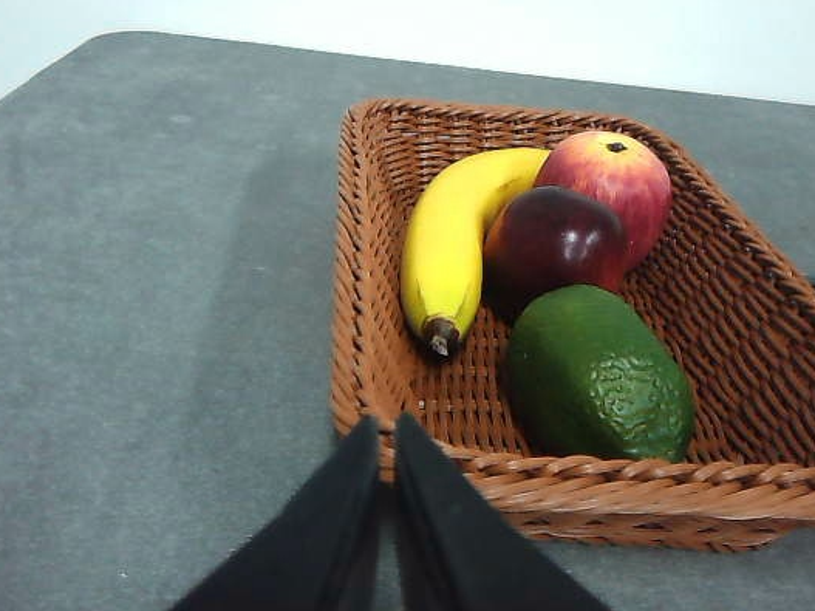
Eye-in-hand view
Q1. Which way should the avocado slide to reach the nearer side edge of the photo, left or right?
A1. right

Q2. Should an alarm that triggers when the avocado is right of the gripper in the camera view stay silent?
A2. no

